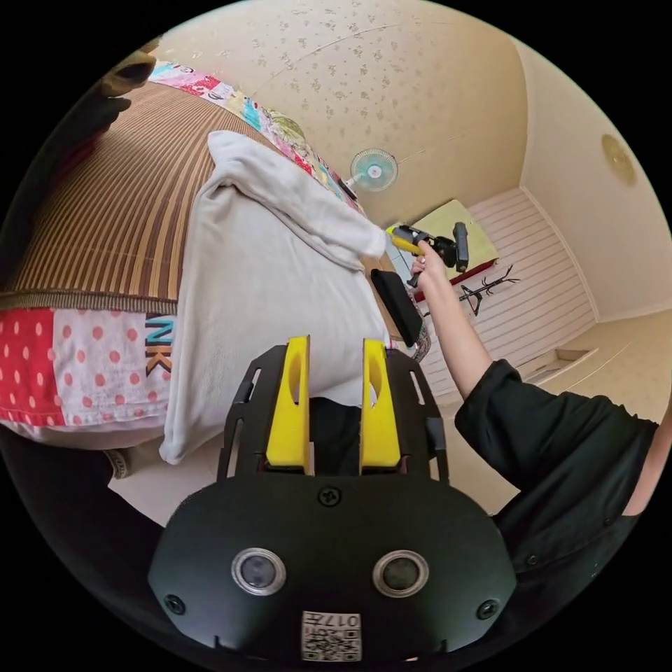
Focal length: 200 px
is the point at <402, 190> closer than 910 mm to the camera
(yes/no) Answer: no
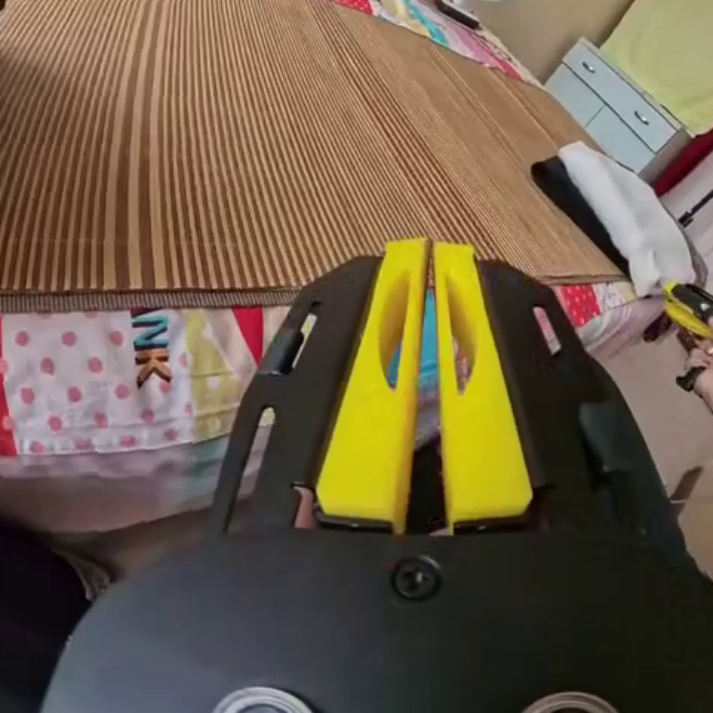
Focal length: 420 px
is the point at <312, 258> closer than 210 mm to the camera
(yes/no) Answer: no
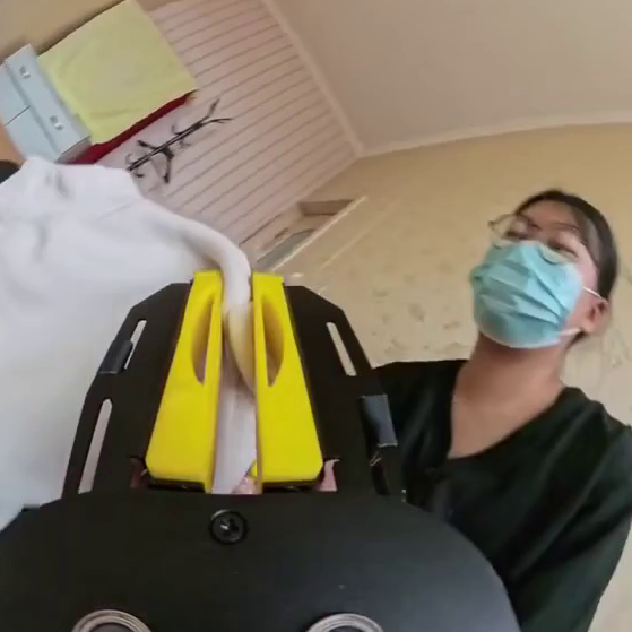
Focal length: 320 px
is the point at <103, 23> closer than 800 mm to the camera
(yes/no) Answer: no
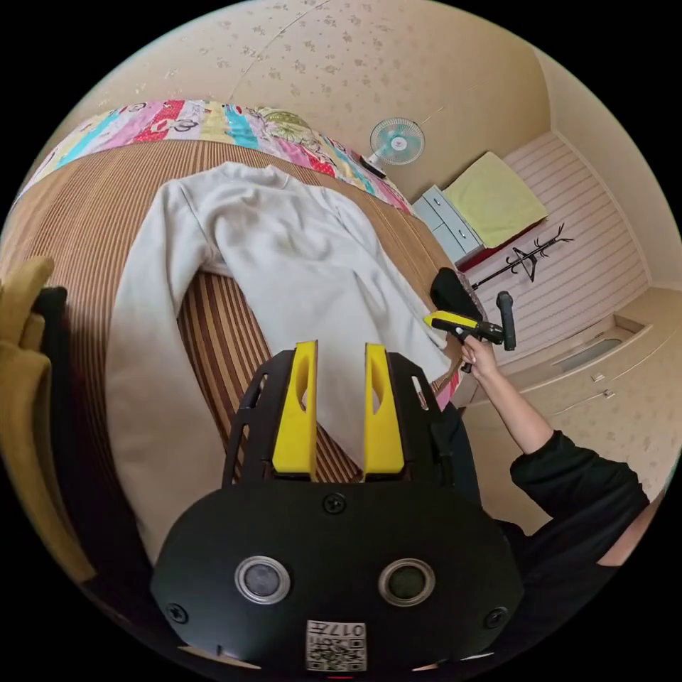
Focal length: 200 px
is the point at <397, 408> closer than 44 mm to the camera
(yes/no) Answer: no
